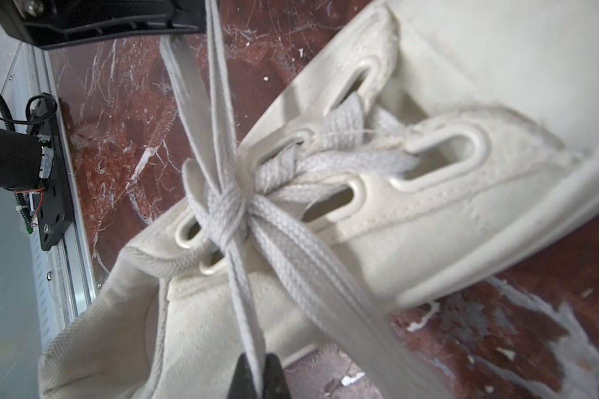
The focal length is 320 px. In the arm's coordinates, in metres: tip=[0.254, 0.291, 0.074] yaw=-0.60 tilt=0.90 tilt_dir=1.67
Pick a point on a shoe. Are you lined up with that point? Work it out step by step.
Shoe: at (524, 68)
Where the gripper would land, going straight down: (284, 352)
Error right in the picture ≈ 0.072 m
Error up in the picture ≈ 0.072 m
Picture right, in the arm's axes = (cos(yaw), sin(yaw)) = (cos(-0.60), sin(-0.60)) = (0.825, -0.565)
Picture up, in the arm's axes = (-sin(yaw), cos(yaw)) = (0.565, 0.825)
Move = error right × picture right + error up × picture up = 0.072 × (0.825, -0.565) + 0.072 × (0.565, 0.825) = (0.100, 0.019) m
New position = tip + move = (0.254, 0.291) + (0.100, 0.019) = (0.354, 0.310) m
Distance to move = √(0.100² + 0.019²) = 0.102 m
Lined up (within 0.02 m)? 0.102 ≥ 0.02, so no
